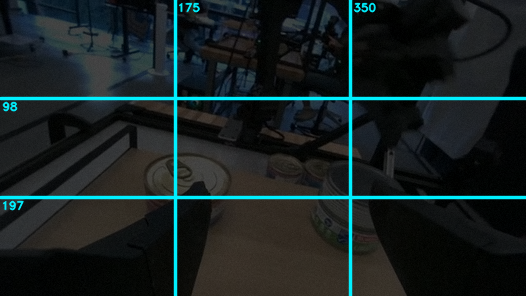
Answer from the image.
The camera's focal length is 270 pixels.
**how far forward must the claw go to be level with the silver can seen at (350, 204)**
12.8 cm

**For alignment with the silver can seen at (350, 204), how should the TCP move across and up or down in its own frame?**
right 7.1 cm and down 8.2 cm

